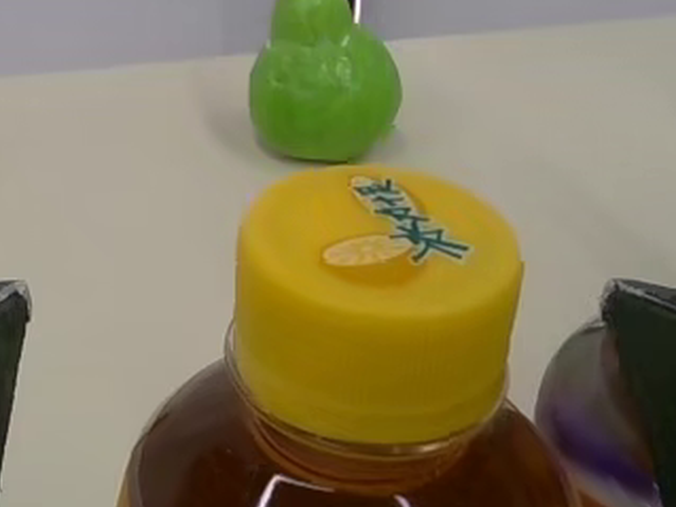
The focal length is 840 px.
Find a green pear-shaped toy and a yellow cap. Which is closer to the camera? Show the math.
Green pear-shaped toy: pixel (323, 77), depth ≈ 38.9 cm
Yellow cap: pixel (380, 274), depth ≈ 7.4 cm
Depths: 7.4 < 38.9
Answer: yellow cap
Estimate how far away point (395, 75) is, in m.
0.41
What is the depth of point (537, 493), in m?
0.09
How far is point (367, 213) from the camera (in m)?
0.08
